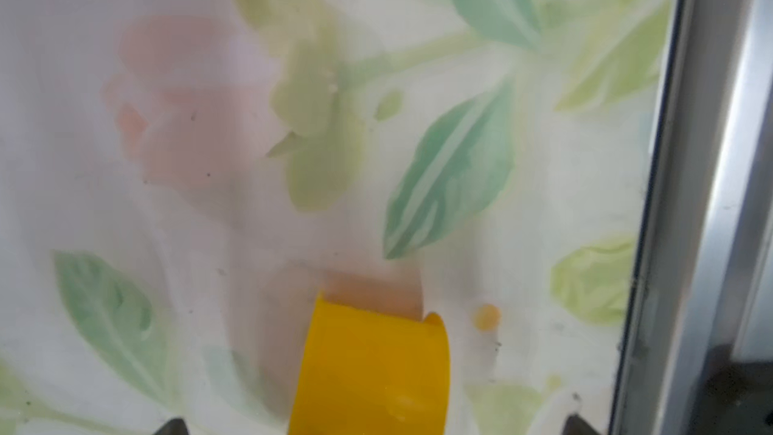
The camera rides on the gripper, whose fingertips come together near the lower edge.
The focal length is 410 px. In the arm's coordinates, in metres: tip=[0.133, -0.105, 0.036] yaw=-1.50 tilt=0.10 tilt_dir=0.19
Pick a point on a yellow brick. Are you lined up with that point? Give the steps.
Yellow brick: at (374, 375)
Spot straight below the gripper: (378, 432)
Offset right in the image ~ 0.000 m
Offset up in the image ~ 0.011 m
Image right, in the arm's axes = (cos(yaw), sin(yaw)) = (cos(-1.50), sin(-1.50)) = (0.071, -0.997)
Image up, in the arm's axes = (-sin(yaw), cos(yaw)) = (0.997, 0.071)
Move = offset right * image right + offset up * image up = 0.000 * (0.071, -0.997) + 0.011 * (0.997, 0.071) = (0.011, 0.001) m
Goal = tip + move = (0.133, -0.105) + (0.011, 0.001) = (0.144, -0.104) m
Distance to move = sqrt(0.011**2 + 0.001**2) = 0.011 m
Lined up (within 0.02 m)? 0.011 < 0.02, so yes
